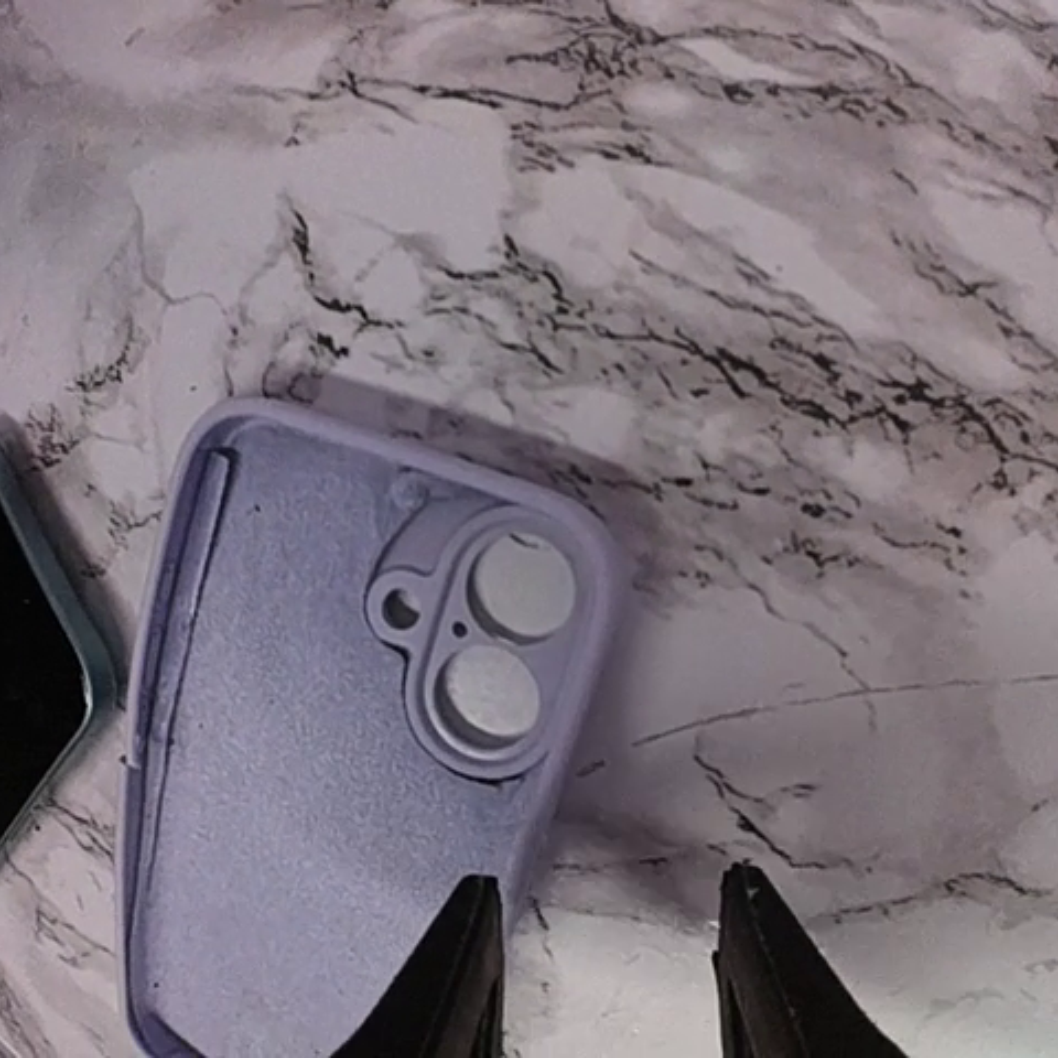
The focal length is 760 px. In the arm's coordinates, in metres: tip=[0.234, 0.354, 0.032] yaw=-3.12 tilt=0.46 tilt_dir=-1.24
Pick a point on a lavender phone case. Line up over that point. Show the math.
Lavender phone case: at (305, 810)
Going straight down, the gripper lands at: (629, 848)
Offset right in the picture ≈ -0.057 m
Offset up in the picture ≈ 0.001 m
Picture right, in the arm's axes = (cos(yaw), sin(yaw)) = (cos(-3.12), sin(-3.12)) = (-1.000, -0.022)
Picture up, in the arm's axes = (-sin(yaw), cos(yaw)) = (0.022, -1.000)
Move = offset right × picture right + offset up × picture up = -0.057 × (-1.000, -0.022) + 0.001 × (0.022, -1.000) = (0.057, 0.000) m
Goal = tip + move = (0.234, 0.354) + (0.057, 0.000) = (0.291, 0.354) m
Distance to move = √(0.057² + 0.000²) = 0.057 m
Lined up before the move (within 0.02 m)? 0.057 ≥ 0.02, so no
